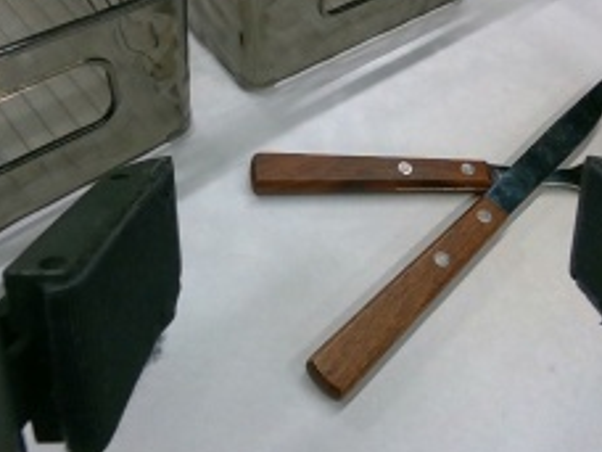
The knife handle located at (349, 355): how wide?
1.4 centimeters.

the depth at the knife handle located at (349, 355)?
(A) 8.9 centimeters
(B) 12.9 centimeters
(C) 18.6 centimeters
C

